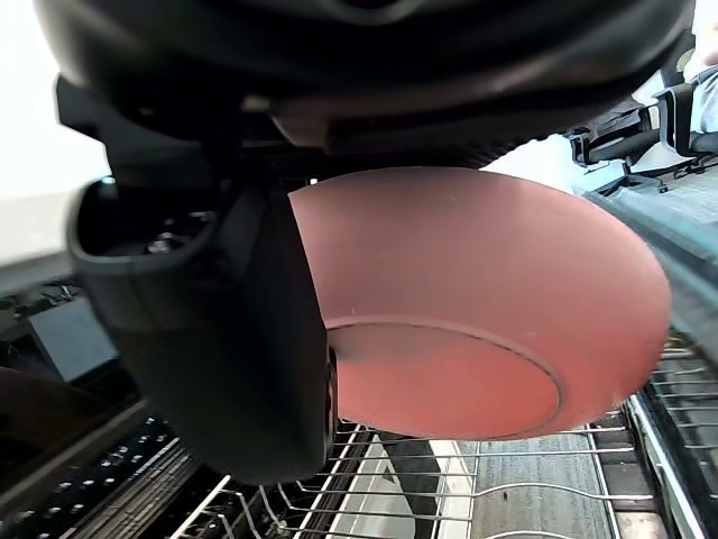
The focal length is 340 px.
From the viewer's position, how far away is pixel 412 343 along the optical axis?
0.128m

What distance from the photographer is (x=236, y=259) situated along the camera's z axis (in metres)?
0.049

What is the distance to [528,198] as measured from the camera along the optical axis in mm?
96

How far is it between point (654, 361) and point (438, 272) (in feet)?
0.281

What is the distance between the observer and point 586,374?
10.8cm

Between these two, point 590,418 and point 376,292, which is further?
point 590,418

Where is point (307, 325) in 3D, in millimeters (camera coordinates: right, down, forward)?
(-12, 11, 72)

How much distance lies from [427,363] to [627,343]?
66 millimetres

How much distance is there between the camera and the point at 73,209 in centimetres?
4.8

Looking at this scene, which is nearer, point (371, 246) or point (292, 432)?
point (292, 432)

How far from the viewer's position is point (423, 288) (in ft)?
0.306

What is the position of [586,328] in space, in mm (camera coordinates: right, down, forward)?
(64, 16, 99)

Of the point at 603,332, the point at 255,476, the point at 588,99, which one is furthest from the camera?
the point at 603,332

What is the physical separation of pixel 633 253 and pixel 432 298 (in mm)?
65

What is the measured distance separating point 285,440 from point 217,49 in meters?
0.069

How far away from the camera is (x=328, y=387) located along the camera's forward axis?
0.306ft

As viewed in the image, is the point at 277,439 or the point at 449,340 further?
the point at 449,340

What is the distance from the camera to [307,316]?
72 mm

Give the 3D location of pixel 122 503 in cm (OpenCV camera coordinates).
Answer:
(-19.0, 18.0, 26.1)

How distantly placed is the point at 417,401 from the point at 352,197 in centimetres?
10.7

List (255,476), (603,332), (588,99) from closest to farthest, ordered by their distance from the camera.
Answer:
(588,99), (255,476), (603,332)

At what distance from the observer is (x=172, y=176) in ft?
0.172

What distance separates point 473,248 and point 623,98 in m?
0.046
